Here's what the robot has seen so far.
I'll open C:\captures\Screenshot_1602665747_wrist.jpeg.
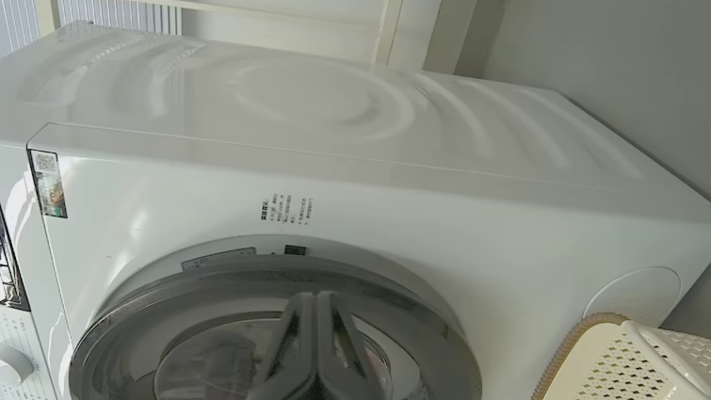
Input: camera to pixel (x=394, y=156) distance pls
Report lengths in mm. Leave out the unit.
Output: 464
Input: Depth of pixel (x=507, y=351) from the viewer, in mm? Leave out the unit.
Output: 533
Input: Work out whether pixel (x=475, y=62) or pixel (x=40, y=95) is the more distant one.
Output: pixel (x=475, y=62)
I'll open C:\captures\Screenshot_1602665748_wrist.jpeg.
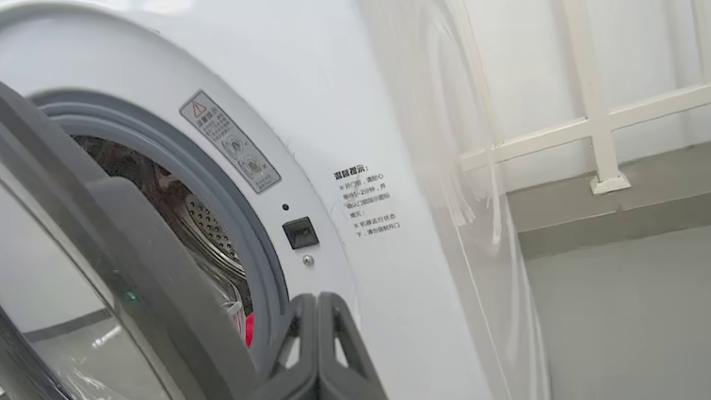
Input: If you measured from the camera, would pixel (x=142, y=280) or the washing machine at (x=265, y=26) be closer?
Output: pixel (x=142, y=280)
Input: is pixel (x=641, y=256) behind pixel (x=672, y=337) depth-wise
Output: Yes.
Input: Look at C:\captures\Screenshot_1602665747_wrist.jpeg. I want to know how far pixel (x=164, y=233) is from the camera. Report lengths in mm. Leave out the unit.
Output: 415
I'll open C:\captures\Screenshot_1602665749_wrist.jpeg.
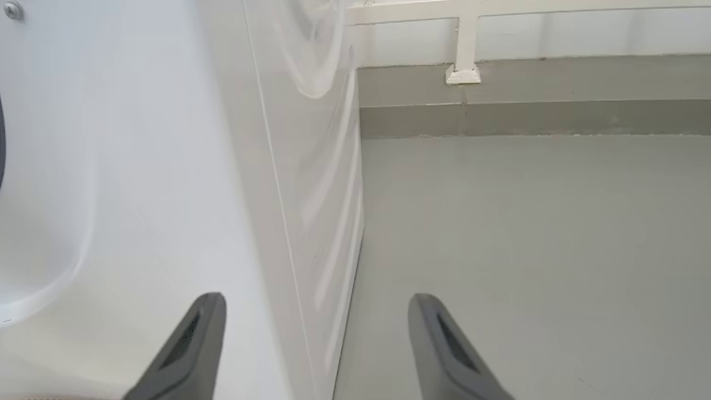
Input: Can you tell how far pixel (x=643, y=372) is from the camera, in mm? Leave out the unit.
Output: 493
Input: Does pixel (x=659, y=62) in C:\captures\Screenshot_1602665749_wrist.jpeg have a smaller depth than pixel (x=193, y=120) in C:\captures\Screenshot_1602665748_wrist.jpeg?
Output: No.
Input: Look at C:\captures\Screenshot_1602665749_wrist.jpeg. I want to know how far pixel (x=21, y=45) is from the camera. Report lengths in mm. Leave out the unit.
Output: 201
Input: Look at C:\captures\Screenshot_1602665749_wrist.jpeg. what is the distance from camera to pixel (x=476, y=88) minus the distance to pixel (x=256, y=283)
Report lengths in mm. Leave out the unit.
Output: 681
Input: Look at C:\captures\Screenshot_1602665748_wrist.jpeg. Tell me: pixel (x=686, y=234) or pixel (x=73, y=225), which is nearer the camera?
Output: pixel (x=73, y=225)
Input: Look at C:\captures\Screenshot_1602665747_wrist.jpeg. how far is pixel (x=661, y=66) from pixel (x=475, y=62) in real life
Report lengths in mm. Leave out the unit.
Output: 475
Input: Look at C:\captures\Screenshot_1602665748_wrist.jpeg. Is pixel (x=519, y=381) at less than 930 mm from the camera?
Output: Yes.
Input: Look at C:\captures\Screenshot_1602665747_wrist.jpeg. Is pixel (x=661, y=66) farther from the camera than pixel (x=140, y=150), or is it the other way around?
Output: pixel (x=661, y=66)
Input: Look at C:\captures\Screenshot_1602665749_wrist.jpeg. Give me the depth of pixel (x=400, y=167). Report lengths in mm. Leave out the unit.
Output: 844
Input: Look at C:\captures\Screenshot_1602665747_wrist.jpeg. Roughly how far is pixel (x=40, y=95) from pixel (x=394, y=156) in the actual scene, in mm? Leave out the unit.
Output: 364
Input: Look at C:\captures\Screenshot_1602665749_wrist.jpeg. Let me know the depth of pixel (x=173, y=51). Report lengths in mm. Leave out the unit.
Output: 178
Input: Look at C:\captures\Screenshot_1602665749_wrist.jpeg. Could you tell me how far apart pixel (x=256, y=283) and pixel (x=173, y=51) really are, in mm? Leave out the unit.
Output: 128
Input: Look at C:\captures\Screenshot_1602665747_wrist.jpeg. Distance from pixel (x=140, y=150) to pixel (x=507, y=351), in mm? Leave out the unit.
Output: 443
